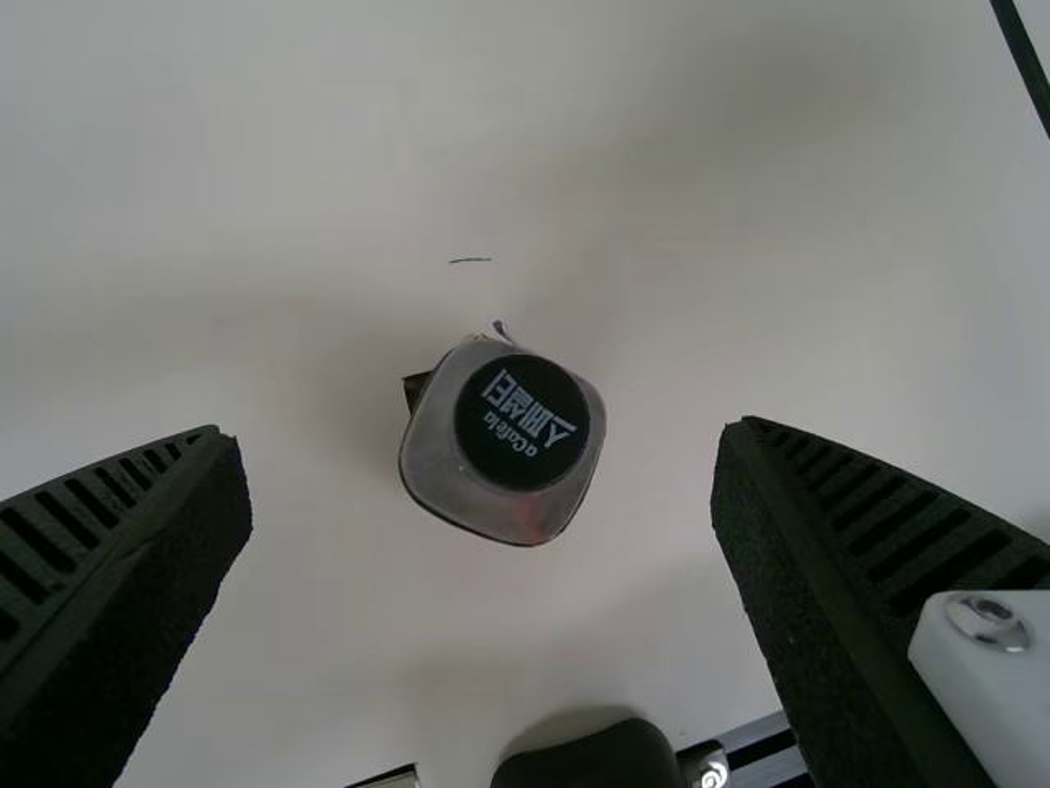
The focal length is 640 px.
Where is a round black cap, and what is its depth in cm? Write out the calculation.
Pixel: (522, 419)
Opposite edges: (521, 355), (521, 490)
Apparent size = 490 - 355 = 135 px
True size ≈ 3.7 cm
Distance = focal length * true size / apparent size = 640 * 3.7 / 135 = 17.5 cm
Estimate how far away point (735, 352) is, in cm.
36.2
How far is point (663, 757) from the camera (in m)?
0.287
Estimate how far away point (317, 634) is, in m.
0.307
